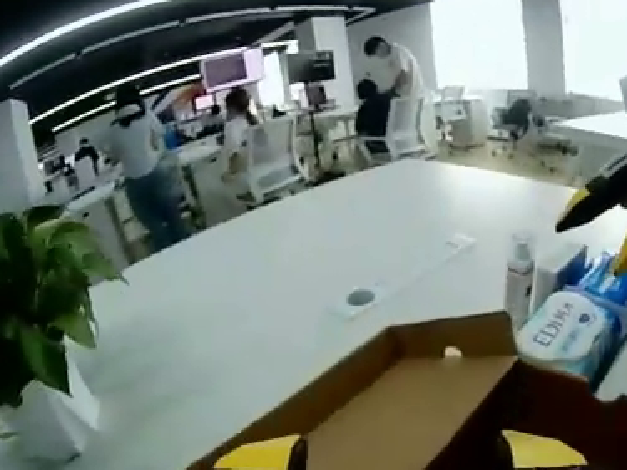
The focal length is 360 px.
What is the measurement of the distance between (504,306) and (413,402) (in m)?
0.238

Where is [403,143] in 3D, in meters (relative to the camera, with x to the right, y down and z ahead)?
(0.756, -0.819, 2.977)

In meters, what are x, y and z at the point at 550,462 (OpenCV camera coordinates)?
(0.060, 0.059, 0.063)

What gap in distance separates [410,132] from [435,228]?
255.9 centimetres

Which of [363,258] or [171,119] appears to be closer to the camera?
[363,258]

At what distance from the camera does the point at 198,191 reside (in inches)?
116.24

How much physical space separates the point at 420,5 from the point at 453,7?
2.252 feet

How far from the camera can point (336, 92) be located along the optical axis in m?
6.089

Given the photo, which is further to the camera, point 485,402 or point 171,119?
point 171,119

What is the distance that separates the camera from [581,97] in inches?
136.30

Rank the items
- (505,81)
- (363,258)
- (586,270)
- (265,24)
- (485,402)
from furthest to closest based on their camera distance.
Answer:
(265,24)
(505,81)
(363,258)
(586,270)
(485,402)

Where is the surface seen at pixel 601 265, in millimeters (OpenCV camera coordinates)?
(373, 27, 354)

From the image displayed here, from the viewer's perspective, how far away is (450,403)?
8.88 inches

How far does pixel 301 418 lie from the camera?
302mm

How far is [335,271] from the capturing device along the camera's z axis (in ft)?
1.963

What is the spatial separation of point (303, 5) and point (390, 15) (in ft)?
5.317

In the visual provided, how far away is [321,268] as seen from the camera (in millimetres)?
618

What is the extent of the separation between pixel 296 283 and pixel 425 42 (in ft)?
19.643

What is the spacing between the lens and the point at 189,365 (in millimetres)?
452

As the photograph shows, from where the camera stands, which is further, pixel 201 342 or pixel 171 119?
pixel 171 119

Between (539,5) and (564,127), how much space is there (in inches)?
128.72

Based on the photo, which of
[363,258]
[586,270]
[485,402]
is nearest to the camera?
[485,402]

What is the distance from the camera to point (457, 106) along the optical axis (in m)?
4.283
